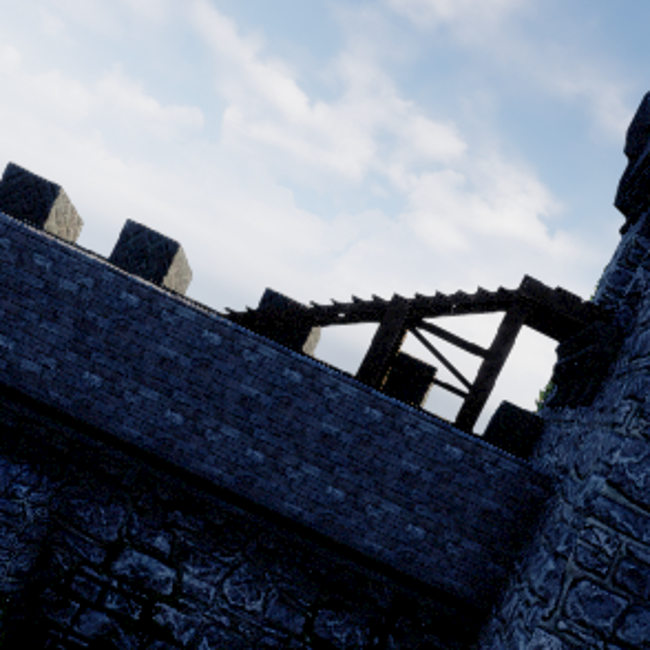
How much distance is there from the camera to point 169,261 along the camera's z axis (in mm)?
17488

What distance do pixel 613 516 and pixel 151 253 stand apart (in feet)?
41.3

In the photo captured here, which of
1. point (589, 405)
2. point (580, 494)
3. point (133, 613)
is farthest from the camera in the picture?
point (133, 613)

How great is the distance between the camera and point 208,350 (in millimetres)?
12576

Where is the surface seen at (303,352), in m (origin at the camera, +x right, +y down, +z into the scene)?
(-0.38, 0.70, 16.38)

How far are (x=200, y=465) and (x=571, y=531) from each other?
21.3 feet

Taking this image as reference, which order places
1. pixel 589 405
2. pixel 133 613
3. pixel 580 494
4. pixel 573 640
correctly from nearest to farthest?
pixel 573 640 < pixel 580 494 < pixel 589 405 < pixel 133 613

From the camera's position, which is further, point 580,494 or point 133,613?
point 133,613

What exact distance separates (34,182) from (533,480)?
1340cm

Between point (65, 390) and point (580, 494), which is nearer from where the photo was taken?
point (580, 494)

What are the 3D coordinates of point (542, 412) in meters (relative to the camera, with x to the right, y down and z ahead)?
(5.39, 2.15, 16.70)

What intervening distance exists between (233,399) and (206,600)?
12.0 feet

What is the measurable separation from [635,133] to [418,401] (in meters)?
9.33

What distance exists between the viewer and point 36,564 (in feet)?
42.7

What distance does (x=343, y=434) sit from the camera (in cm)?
1199

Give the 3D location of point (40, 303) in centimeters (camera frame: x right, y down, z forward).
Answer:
(-464, -23, 1317)

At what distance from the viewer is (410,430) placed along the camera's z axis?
1180 centimetres

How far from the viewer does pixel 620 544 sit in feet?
26.6

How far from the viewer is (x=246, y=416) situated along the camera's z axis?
1232cm

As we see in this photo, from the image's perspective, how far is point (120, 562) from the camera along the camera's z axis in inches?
509

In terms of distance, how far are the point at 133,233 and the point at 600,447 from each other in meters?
12.3

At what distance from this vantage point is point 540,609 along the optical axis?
8.35m
